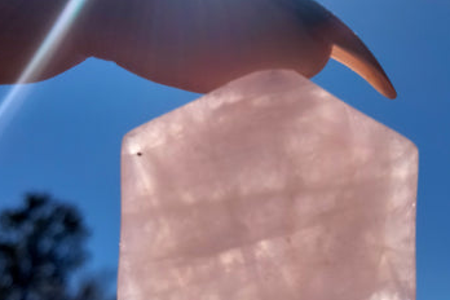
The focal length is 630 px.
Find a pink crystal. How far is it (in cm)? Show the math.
Location: (268, 228)
Edges: (123, 217), (413, 238)
Size in the image = √((413 − 123)² + (238 − 217)²) = 291 px
Real size ≈ 2.8 cm
Distance from the camera = focal length × real size ÷ size in the image = 630 × 2.8 ÷ 291 = 6.1 cm
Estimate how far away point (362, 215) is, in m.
0.062
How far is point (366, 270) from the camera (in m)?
0.062
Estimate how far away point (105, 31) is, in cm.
6.1
